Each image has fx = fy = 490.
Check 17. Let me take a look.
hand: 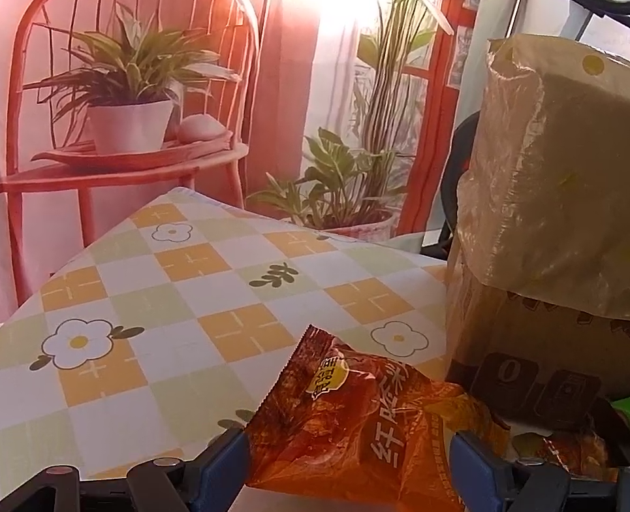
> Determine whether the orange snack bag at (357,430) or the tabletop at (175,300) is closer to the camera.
the orange snack bag
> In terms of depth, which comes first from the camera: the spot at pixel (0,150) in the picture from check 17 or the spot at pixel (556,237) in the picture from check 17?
the spot at pixel (556,237) in the picture from check 17
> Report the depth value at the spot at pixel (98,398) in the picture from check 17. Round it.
approximately 0.28 meters
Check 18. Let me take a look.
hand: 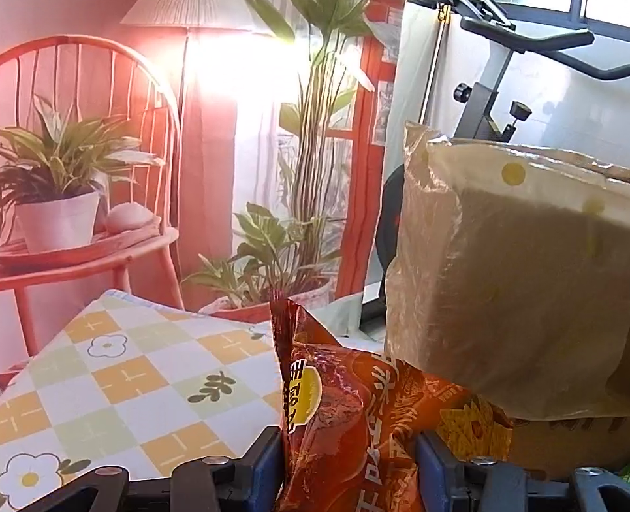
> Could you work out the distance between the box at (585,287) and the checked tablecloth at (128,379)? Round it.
approximately 0.36 meters
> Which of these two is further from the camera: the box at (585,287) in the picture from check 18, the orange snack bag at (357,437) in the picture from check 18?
the box
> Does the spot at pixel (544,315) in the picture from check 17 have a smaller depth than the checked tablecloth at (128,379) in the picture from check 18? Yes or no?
yes
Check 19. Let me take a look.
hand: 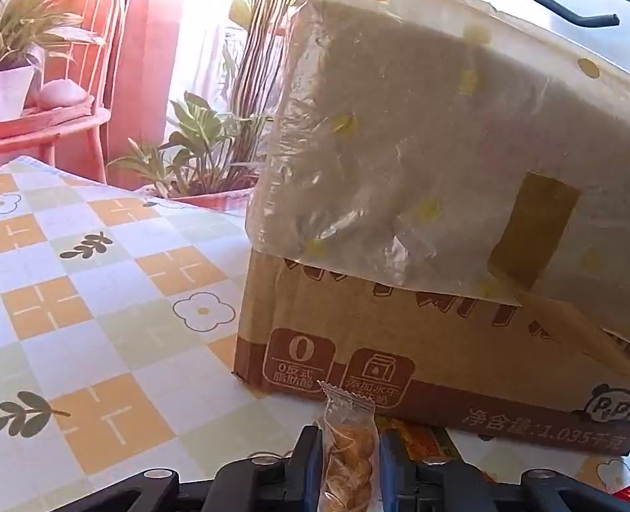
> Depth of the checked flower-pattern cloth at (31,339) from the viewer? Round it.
approximately 0.27 meters
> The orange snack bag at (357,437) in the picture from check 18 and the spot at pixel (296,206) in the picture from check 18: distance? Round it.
approximately 0.91 meters
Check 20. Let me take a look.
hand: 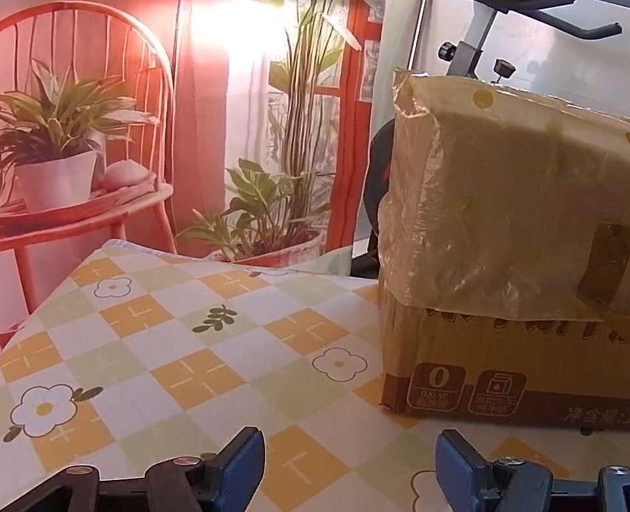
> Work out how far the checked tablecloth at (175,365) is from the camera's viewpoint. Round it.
approximately 0.37 meters
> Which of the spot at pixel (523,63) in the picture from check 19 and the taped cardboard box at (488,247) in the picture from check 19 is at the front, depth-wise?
the spot at pixel (523,63) in the picture from check 19
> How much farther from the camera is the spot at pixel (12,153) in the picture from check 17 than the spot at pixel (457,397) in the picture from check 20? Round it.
0.34 meters
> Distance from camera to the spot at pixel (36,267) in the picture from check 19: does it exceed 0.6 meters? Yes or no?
no
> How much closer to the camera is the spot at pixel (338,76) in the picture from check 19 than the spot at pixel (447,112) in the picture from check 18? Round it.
1.39 meters
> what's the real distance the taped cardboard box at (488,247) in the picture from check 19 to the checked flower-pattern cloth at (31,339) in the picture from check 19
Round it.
approximately 0.27 meters
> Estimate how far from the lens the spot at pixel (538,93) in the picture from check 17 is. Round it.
approximately 0.21 meters
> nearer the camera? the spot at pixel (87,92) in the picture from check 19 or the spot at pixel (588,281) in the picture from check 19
the spot at pixel (588,281) in the picture from check 19
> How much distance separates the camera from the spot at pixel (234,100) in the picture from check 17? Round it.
approximately 0.83 meters
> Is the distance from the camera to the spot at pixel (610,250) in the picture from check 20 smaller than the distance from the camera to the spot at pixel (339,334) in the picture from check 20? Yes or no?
yes
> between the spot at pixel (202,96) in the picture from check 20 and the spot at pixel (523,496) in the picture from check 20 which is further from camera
the spot at pixel (202,96) in the picture from check 20
